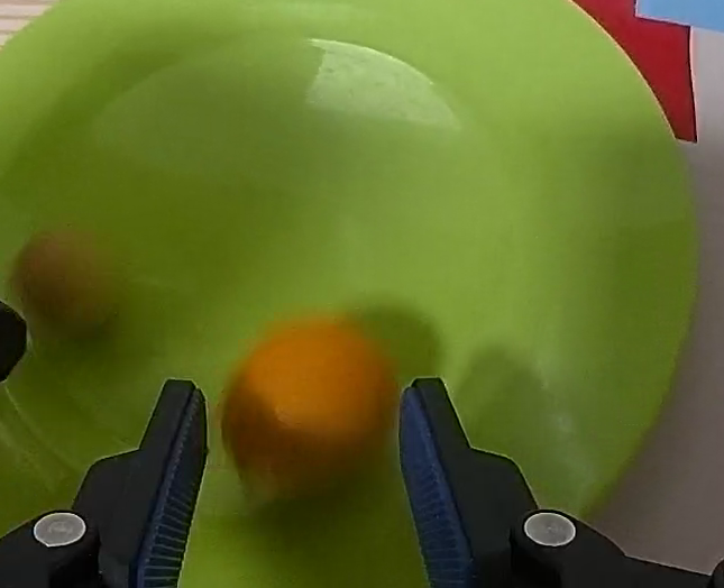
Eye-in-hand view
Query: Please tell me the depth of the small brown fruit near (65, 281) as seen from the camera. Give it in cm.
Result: 15.6 cm
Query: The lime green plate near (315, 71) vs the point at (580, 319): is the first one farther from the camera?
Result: Yes
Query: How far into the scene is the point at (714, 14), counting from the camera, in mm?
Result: 195 mm
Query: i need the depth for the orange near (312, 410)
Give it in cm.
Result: 11.3 cm
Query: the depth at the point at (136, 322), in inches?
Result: 6.6 in
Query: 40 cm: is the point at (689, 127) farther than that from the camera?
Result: No
